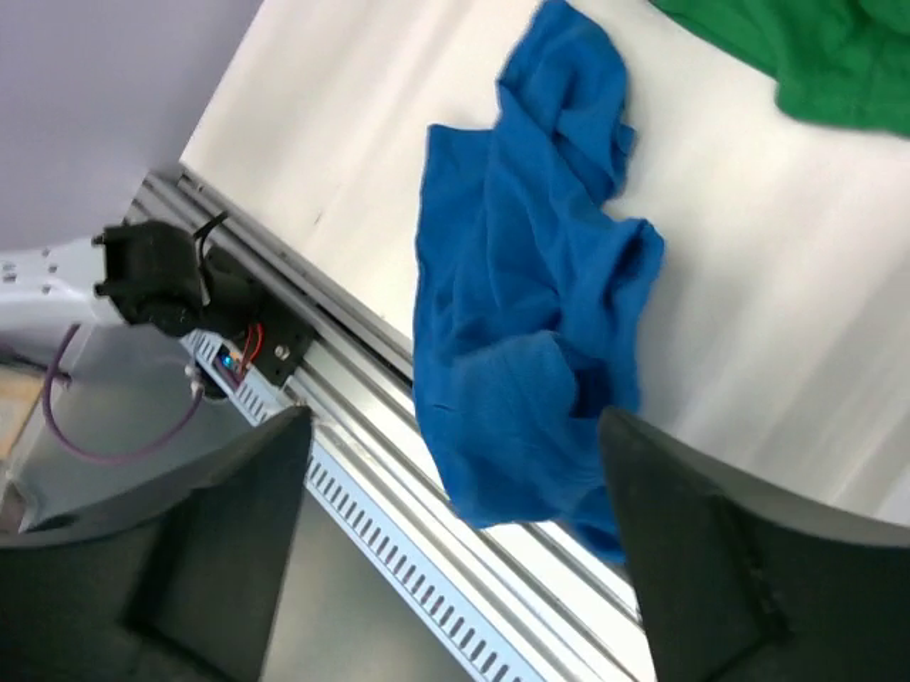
the blue garment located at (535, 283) lateral offset from the fingertips = Right: 5.7 cm.
fingertips to the blue garment along approach axis = 21.5 cm.
fingertip plane to the cloth located at (835, 56) = 27.8 cm.
